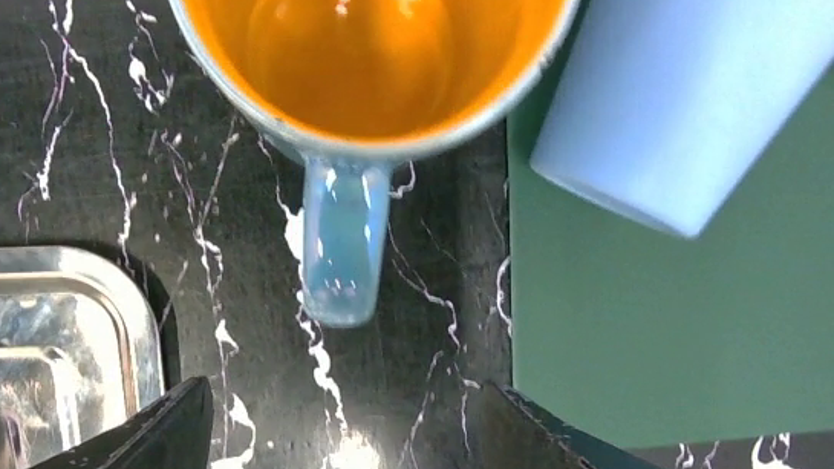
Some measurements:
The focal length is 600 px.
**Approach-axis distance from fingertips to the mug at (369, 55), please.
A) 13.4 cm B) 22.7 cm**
A) 13.4 cm

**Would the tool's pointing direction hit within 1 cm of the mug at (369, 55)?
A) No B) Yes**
A) No

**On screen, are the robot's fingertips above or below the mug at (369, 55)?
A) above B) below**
B) below

